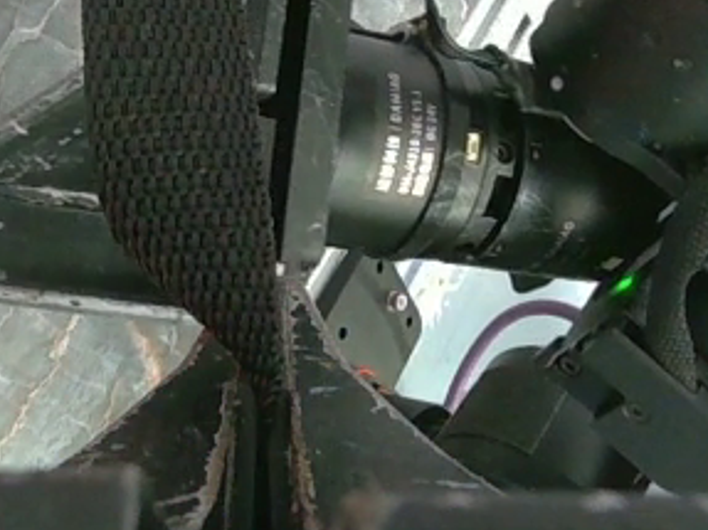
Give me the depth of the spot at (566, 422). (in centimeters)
33.4 centimeters

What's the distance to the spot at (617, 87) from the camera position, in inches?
8.8 inches

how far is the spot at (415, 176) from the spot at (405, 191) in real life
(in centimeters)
0.4 centimeters

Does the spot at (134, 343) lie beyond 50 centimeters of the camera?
No

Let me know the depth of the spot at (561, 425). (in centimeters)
33.5 centimeters

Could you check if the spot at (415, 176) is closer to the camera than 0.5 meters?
Yes

